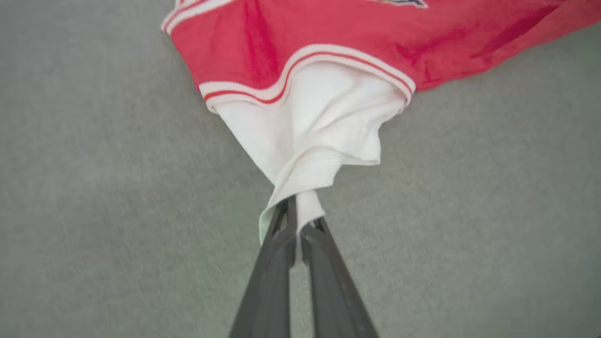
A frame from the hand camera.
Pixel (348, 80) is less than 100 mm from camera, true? Nope.
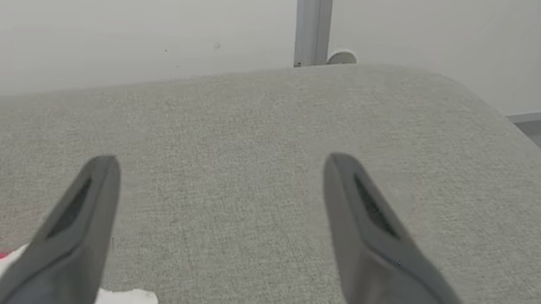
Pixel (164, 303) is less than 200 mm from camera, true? Nope.
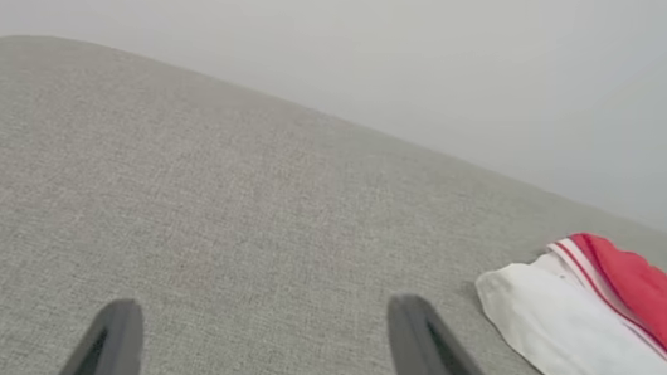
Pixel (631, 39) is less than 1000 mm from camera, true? Yep.
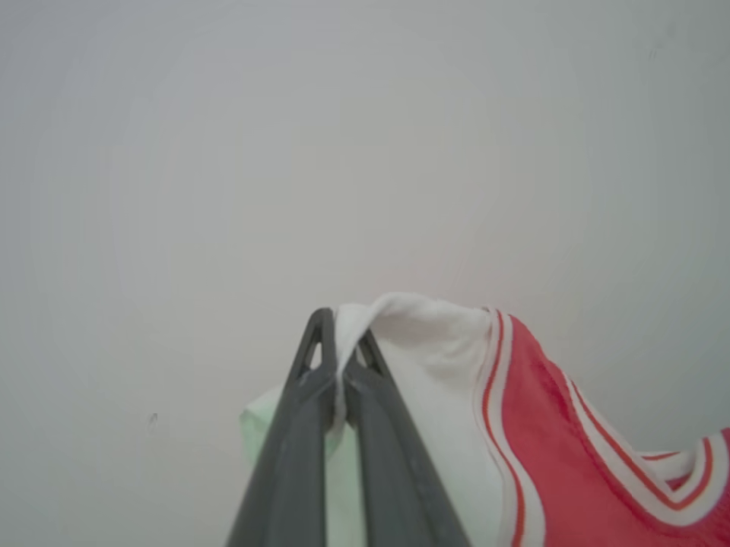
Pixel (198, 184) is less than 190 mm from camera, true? Nope.
